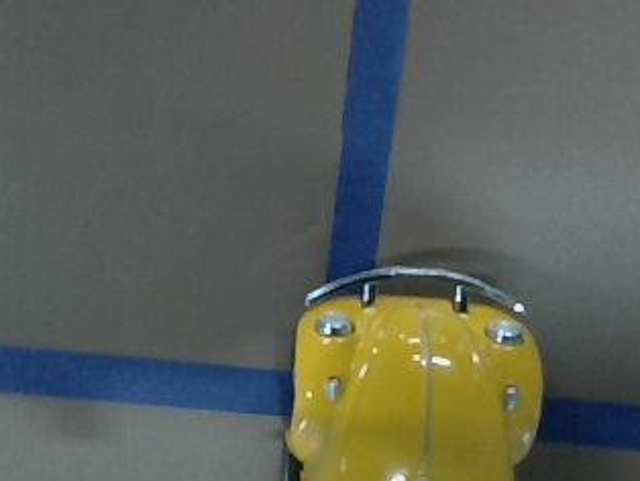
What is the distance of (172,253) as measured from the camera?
19.3 cm

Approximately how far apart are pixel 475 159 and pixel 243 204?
0.05 meters

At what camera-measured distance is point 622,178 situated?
7.84 inches

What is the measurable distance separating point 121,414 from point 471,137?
3.66 inches

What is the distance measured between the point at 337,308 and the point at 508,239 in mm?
42

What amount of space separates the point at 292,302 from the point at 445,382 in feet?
0.14

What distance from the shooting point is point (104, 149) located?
0.621 feet

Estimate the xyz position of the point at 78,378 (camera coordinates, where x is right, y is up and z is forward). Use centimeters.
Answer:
(-5.0, -2.9, 19.5)

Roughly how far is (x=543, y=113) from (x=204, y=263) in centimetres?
7.6

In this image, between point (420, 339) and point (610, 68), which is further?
point (610, 68)

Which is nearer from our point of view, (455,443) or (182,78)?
(455,443)

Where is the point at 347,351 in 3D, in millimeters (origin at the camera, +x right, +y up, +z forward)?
(5, -20, 174)

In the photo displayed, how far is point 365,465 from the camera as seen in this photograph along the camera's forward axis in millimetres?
163

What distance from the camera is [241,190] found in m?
0.19

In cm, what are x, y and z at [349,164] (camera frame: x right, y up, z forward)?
(0.6, 1.6, 19.4)

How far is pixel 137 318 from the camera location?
194 millimetres

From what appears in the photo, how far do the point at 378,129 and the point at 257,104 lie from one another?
25 mm

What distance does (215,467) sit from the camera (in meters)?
0.20

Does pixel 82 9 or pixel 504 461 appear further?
pixel 82 9

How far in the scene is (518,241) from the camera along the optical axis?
0.653 feet

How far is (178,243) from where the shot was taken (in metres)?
0.19
